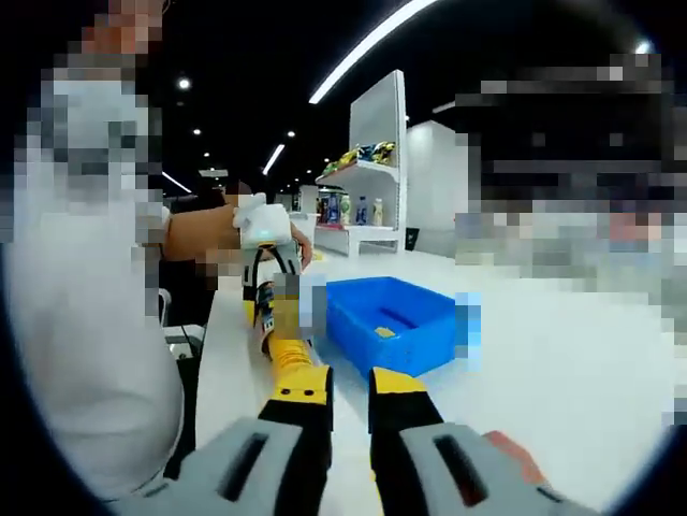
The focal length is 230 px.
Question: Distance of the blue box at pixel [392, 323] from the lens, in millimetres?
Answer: Approximately 406 millimetres.

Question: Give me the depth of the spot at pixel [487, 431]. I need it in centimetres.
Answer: About 14 centimetres.

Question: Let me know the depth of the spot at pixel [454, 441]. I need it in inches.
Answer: The spot at pixel [454, 441] sits about 2 inches away.

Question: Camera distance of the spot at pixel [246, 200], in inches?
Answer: It's roughly 11 inches from the lens.

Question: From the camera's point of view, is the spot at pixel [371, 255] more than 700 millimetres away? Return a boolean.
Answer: true

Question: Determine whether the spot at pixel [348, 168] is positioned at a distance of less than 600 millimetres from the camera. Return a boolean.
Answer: false

